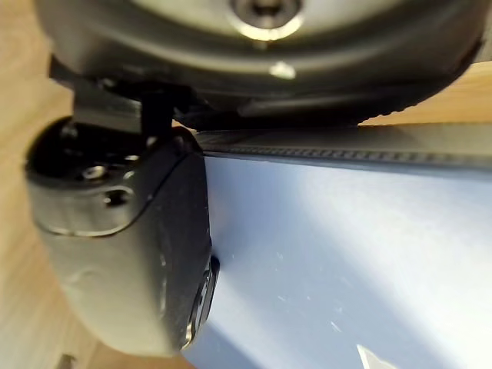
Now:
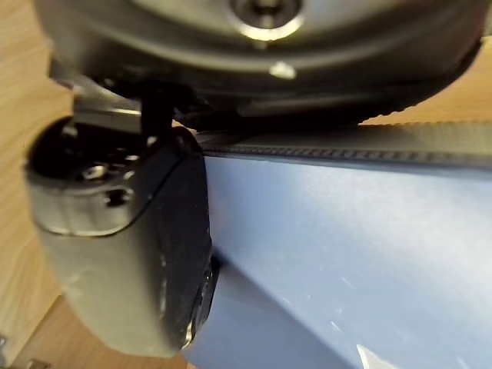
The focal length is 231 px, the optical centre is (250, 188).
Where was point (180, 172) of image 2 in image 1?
on the gripper
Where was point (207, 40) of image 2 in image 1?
on the gripper
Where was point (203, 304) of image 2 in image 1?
on the gripper
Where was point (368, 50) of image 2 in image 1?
on the gripper
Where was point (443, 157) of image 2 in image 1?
on the gripper
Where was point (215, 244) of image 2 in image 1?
moved
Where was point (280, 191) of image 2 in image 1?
moved
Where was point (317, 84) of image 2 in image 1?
on the gripper
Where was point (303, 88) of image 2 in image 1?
on the gripper
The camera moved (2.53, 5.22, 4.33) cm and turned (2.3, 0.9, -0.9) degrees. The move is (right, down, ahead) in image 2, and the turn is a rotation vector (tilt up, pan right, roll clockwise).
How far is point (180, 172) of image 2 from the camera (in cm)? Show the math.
In image 1: it moves with the camera, so can't triangulate
Depth by eye ≈ 6.3 cm
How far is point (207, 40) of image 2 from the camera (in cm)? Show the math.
In image 1: it moves with the camera, so can't triangulate
Depth by eye ≈ 4.2 cm
